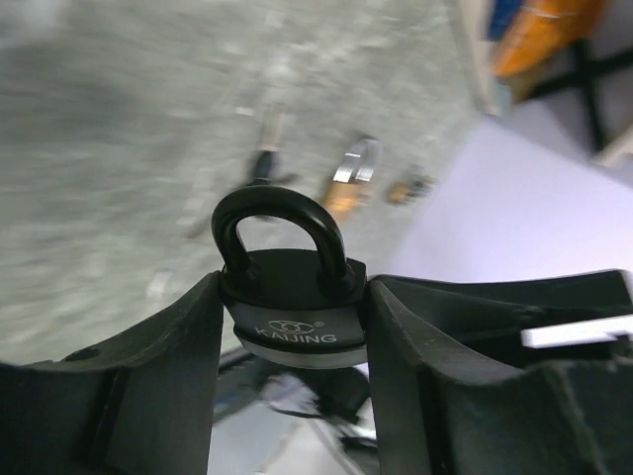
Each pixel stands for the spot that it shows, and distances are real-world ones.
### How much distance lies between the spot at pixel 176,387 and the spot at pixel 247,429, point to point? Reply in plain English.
The distance of the spot at pixel 176,387 from the spot at pixel 247,429 is about 666 mm.

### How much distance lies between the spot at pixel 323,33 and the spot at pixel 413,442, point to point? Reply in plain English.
The distance of the spot at pixel 323,33 from the spot at pixel 413,442 is about 260 mm.

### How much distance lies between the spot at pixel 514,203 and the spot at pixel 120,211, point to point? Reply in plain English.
The distance of the spot at pixel 514,203 from the spot at pixel 120,211 is about 706 mm.

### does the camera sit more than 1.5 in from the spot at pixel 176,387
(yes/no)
Yes

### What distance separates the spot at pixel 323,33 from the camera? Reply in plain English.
The spot at pixel 323,33 lies at roughly 262 mm from the camera.

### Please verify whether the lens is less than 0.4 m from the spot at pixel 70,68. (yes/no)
Yes

